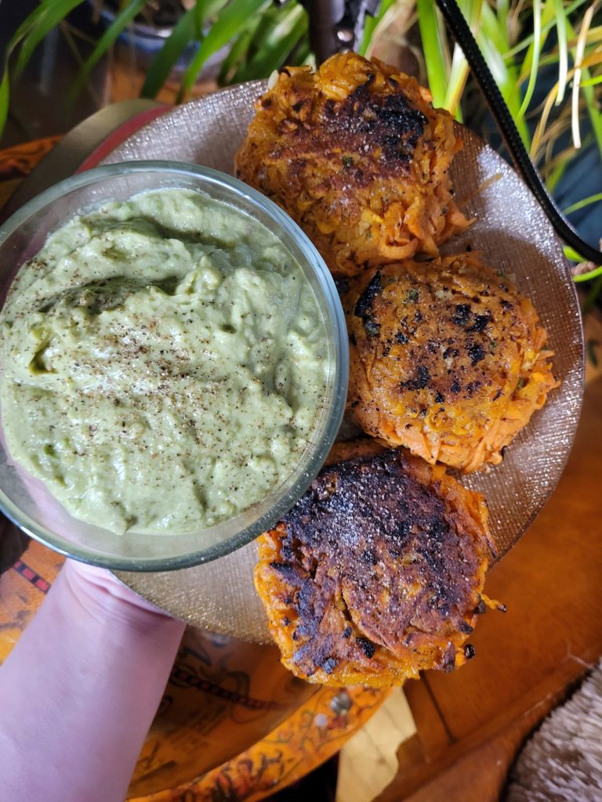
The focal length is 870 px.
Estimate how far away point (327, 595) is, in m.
0.308
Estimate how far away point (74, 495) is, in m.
0.272
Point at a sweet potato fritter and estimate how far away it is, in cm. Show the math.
Location: (375, 572)
Edges: (289, 668), (455, 480)
Span in the image = √((455 - 289)² + (668 - 480)²) = 251 px
True span ≈ 8.9 cm
Distance from the camera = focal length · true span / span in the image = 870 · 8.9 / 251 = 30.8 cm
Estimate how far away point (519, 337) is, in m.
0.302
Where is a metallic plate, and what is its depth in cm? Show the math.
Location: (498, 246)
Edges: (266, 639), (462, 130)
Span in the image = √((462 - 266)² + (639 - 130)²) = 545 px
True span ≈ 20.8 cm
Distance from the camera = focal length · true span / span in the image = 870 · 20.8 / 545 = 33.2 cm
